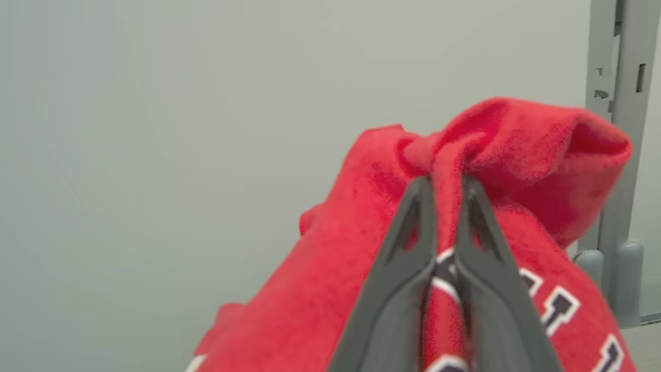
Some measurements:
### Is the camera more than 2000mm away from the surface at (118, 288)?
No

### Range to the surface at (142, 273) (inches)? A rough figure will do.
25

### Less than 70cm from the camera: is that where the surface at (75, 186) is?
Yes

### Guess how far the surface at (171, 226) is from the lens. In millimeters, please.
605

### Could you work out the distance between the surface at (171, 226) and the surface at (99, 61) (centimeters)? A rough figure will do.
20

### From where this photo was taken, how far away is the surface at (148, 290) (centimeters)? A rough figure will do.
66

